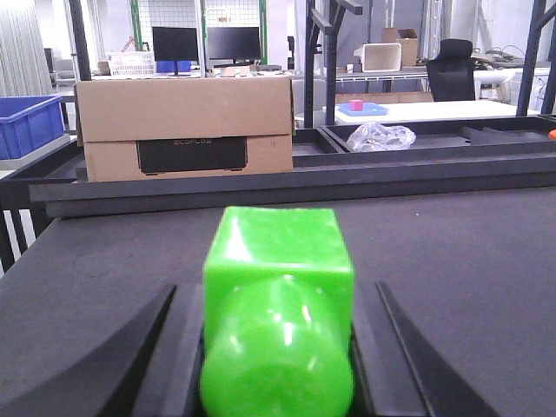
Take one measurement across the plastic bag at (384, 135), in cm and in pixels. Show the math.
True size ≈ 25.2 cm
Edges: (349, 137), (414, 134)
Size in the image = √((414 - 349)² + (137 - 134)²) = 65 px
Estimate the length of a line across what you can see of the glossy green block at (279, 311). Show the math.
True size ≈ 3.0 cm
Edges: (205, 311), (351, 312)
Size in the image = √((351 - 205)² + (312 - 311)²) = 146 px
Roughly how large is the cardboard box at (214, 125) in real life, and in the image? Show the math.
True size ≈ 44.9 cm
Edges: (82, 131), (291, 122)
Size in the image = √((291 - 82)² + (131 - 122)²) = 209 px
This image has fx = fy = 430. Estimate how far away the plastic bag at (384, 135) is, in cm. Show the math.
Depth = focal length · true size / size in the image = 430 · 25.2 / 65 = 166.7 cm
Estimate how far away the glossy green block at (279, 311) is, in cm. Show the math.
Depth = focal length · true size / size in the image = 430 · 3.0 / 146 = 8.8 cm
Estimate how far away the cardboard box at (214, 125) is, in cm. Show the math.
Depth = focal length · true size / size in the image = 430 · 44.9 / 209 = 92.4 cm
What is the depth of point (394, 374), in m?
0.078
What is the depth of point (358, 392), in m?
0.080
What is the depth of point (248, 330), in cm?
7.9
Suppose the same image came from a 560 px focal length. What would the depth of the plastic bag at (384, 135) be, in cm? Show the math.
Depth = focal length · true size / size in the image = 560 · 25.2 / 65 = 217.1 cm
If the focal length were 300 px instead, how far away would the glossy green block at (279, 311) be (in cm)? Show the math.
Depth = focal length · true size / size in the image = 300 · 3.0 / 146 = 6.2 cm
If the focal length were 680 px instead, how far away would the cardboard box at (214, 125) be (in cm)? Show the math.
Depth = focal length · true size / size in the image = 680 · 44.9 / 209 = 146.1 cm
